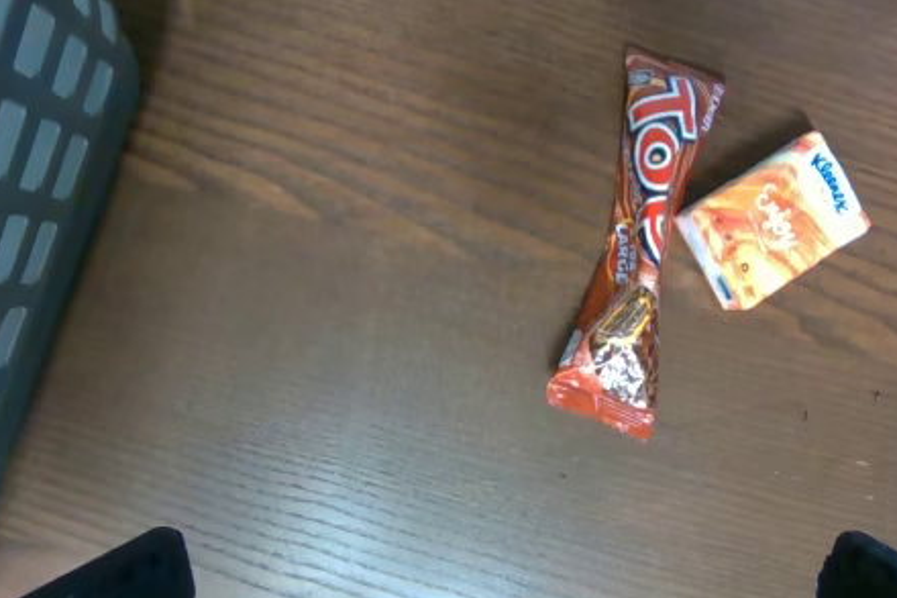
[request] need width of the orange box
[reply] approximately 2.0 inches
[request] Roughly how far is the red-orange candy bar near (604, 380) from the orange box near (763, 229) in the actual scene?
[reply] approximately 3.9 inches
[request] Looking at this picture, how long is the orange box?
[reply] approximately 3.1 inches
